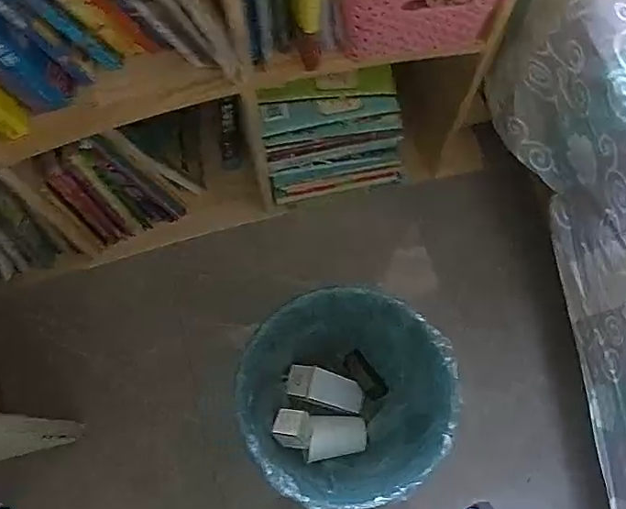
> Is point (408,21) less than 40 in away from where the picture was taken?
Yes.
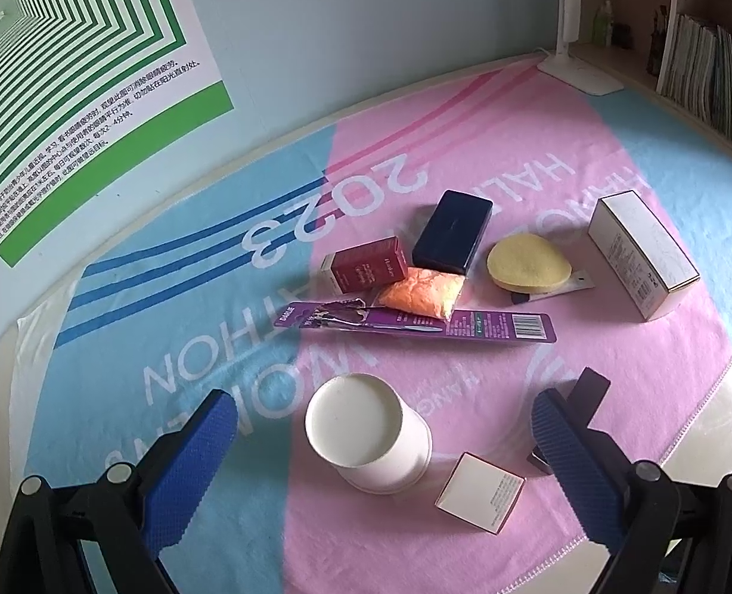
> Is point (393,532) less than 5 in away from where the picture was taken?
No.
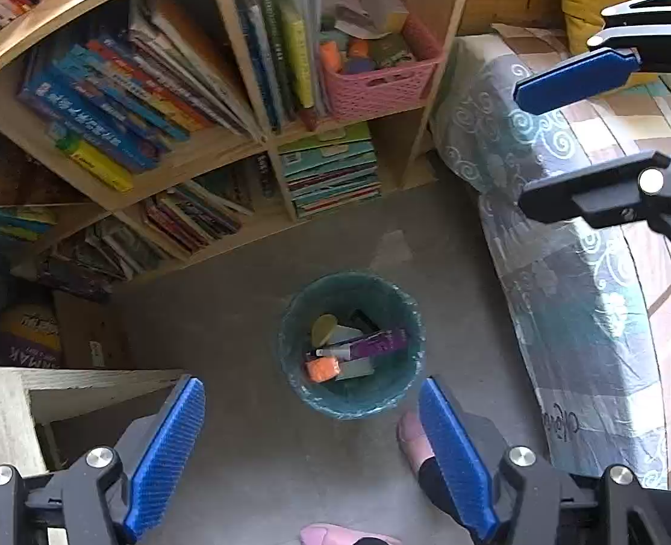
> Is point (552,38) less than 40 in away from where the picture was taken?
Yes.
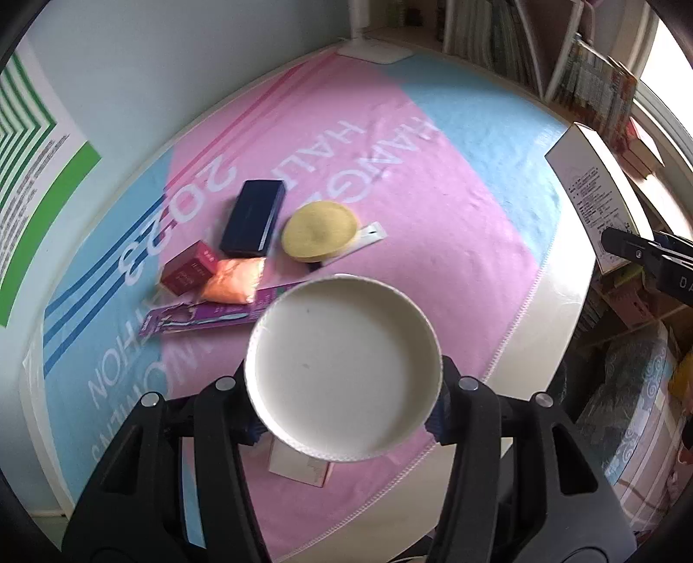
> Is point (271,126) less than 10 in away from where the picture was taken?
No.
